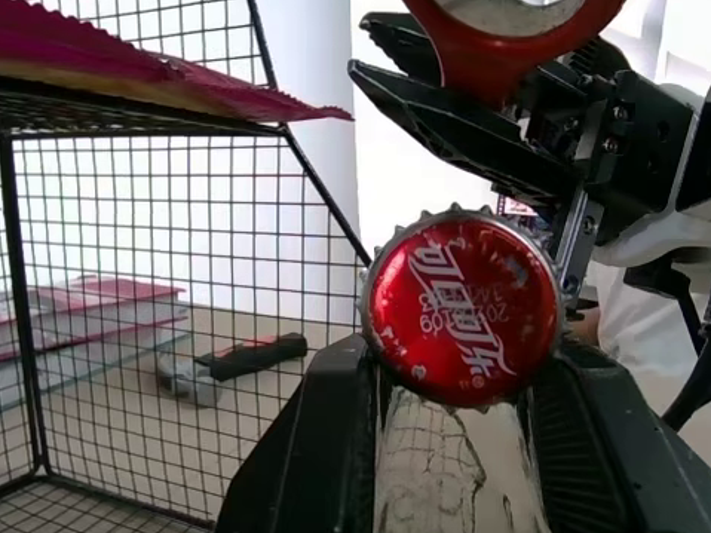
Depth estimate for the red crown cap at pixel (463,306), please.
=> 75 millimeters
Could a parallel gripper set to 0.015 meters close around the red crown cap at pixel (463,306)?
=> No
